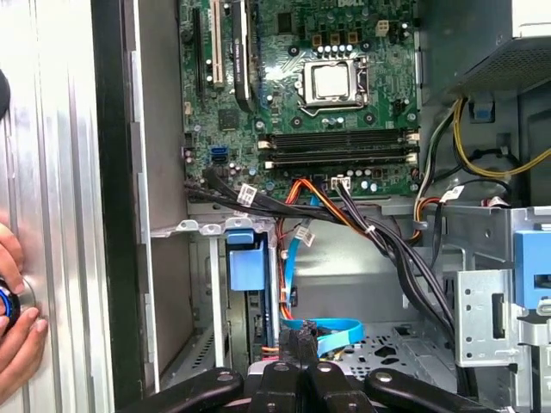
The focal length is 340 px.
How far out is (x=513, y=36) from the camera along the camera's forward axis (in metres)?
0.21

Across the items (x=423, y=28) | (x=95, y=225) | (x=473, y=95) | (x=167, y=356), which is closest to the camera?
(x=167, y=356)

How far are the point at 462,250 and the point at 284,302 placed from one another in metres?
0.15

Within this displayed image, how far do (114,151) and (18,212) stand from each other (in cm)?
27.9

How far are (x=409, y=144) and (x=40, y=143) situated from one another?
0.41 metres

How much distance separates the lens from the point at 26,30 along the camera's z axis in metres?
0.39

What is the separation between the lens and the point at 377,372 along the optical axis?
11.1cm

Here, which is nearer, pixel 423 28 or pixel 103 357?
pixel 423 28

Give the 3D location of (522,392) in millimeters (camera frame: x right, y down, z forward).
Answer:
(156, 116, 214)

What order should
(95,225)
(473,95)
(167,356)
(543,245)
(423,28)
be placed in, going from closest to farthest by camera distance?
(543,245)
(167,356)
(473,95)
(423,28)
(95,225)

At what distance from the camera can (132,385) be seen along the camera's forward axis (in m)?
0.21

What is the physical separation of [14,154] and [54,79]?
3.90 inches

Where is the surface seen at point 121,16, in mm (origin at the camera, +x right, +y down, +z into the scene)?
(-93, -117, 204)

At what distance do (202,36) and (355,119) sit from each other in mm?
181

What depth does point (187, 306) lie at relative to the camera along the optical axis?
351 mm

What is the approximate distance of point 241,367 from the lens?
0.744 feet

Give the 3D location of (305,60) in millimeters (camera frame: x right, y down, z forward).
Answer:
(31, -155, 351)

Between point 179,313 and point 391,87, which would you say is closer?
point 179,313

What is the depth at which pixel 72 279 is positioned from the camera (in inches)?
15.43

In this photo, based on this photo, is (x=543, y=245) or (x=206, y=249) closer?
(x=543, y=245)

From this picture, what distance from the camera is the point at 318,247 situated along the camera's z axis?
14.74 inches

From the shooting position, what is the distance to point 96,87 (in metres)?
0.20

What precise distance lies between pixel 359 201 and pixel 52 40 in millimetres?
391
